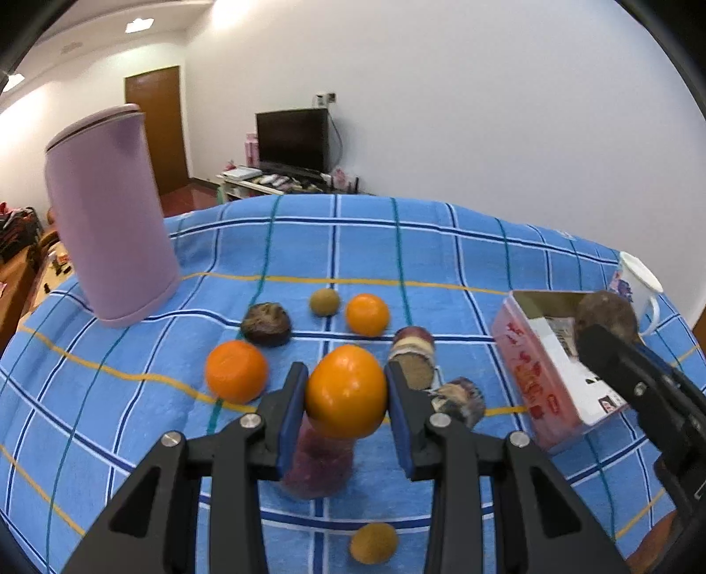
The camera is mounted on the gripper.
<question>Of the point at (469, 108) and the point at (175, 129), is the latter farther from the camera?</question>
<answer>Yep</answer>
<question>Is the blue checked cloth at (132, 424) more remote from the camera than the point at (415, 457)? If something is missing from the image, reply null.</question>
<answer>Yep</answer>
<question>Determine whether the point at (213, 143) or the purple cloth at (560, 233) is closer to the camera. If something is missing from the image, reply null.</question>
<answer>null</answer>
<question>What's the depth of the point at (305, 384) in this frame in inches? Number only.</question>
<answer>4.2</answer>
